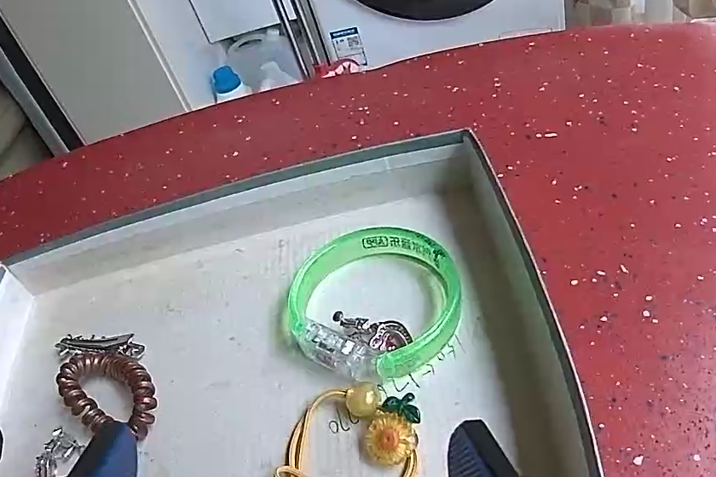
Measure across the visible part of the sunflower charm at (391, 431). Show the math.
True size ≈ 2.5 cm
Edge pixels: (388, 465), (396, 397)
Size in pixels = sqrt((396 - 388)^2 + (465 - 397)^2) = 68 px
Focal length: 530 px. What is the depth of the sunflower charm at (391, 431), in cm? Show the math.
Depth = focal length * true size / size in pixels = 530 * 2.5 / 68 = 19.5 cm
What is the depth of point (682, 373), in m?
0.166
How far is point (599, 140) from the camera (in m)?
0.253
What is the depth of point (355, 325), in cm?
21.2
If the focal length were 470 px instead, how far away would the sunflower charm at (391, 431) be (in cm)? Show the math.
Depth = focal length * true size / size in pixels = 470 * 2.5 / 68 = 17.3 cm
